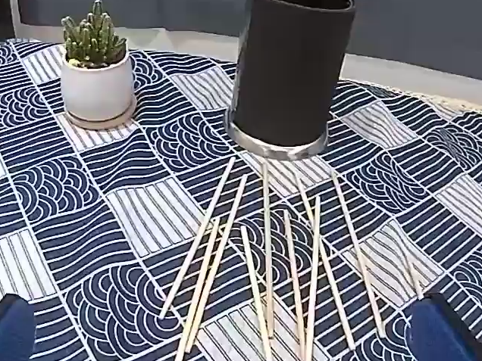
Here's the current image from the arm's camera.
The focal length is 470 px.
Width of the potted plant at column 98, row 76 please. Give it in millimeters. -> I'd estimate 69 mm.
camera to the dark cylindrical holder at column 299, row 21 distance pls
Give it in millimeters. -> Its depth is about 391 mm.
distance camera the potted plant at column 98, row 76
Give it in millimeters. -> Roughly 448 mm.
